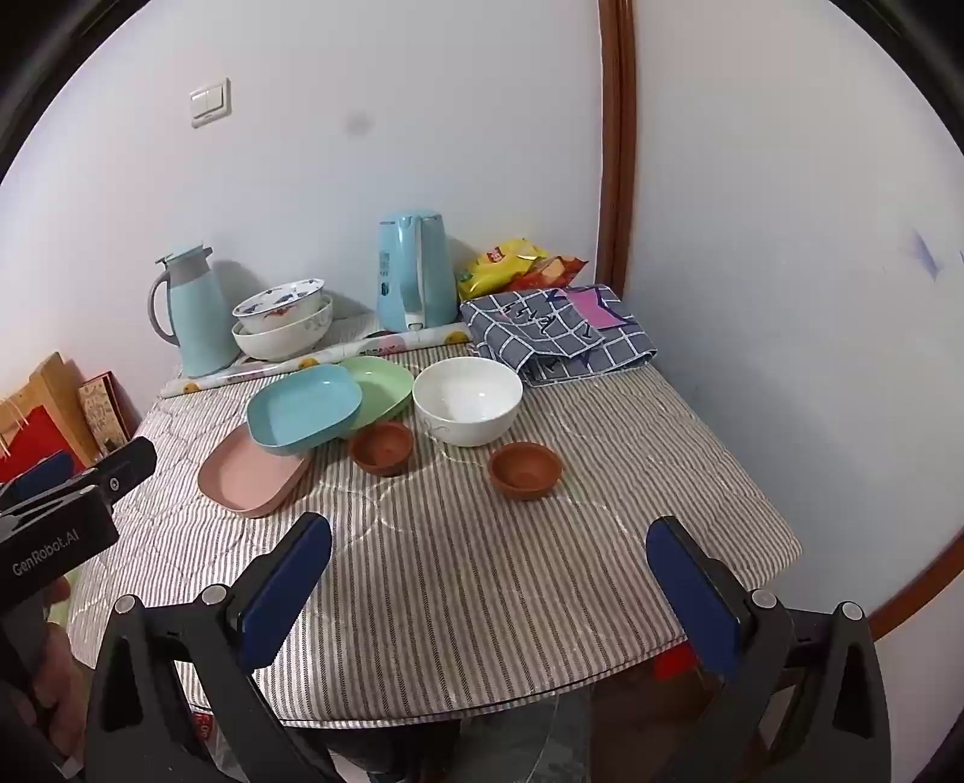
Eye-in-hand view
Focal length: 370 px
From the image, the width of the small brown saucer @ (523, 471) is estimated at 2.9 inches.
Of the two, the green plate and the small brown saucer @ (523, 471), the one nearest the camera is the small brown saucer.
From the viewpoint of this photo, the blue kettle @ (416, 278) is 20.2 inches away.
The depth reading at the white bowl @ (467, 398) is 17.9 inches.
